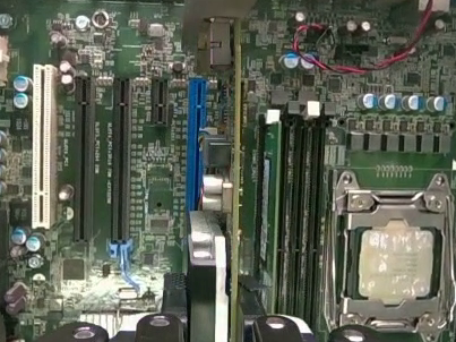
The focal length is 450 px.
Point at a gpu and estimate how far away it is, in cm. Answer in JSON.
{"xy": [211, 267], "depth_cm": 12.6}
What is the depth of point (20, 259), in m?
0.246
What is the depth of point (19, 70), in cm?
24.2
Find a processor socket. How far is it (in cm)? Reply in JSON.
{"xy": [390, 263], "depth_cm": 25.3}
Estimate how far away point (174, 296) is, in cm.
13.1
